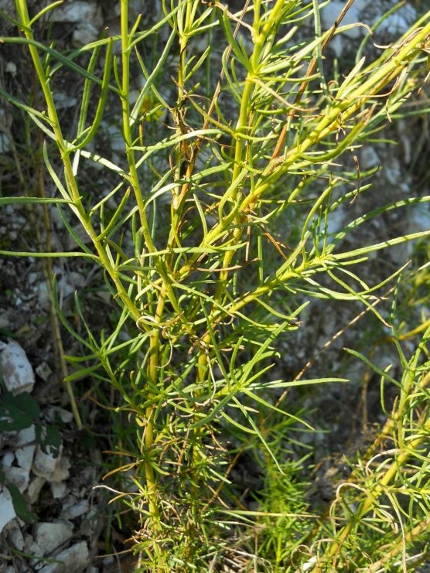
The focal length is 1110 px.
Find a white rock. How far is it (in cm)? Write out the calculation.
Pixel: (49, 537)
Opposite edges: (29, 547), (69, 526)
Size in the image = sqrt((69 - 29)^2 + (547 - 526)^2) = 45 px
Physical size ≈ 4.8 cm
Distance = focal length * physical size / size in the image = 1110 * 4.8 / 45 = 118.4 cm
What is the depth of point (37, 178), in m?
1.28
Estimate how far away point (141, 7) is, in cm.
145.6
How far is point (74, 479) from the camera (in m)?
1.22
